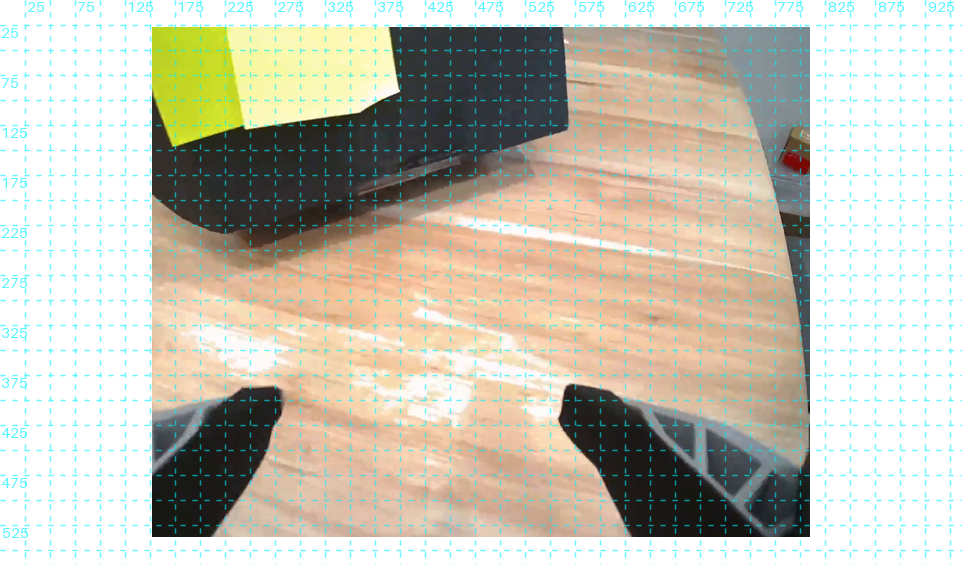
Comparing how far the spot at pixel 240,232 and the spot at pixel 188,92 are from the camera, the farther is the spot at pixel 240,232.
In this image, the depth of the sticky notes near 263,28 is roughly 0.17 m.
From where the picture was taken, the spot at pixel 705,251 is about 0.25 m away.
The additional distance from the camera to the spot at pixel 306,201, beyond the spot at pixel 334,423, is 0.04 m.
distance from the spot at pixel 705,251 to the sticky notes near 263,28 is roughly 0.26 m
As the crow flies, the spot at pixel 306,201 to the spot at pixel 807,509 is 0.23 m.
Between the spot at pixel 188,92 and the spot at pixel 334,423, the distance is 0.16 m.
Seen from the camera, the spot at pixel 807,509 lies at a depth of 0.05 m.
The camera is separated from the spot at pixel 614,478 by 0.09 m.
